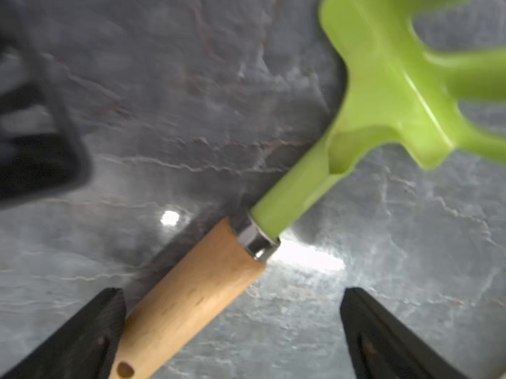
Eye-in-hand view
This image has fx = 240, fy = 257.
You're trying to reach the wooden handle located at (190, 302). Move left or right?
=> Left, that's it.
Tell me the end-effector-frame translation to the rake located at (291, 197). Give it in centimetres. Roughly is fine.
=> You'd move 2 cm right, 4 cm up and 1 cm forward.
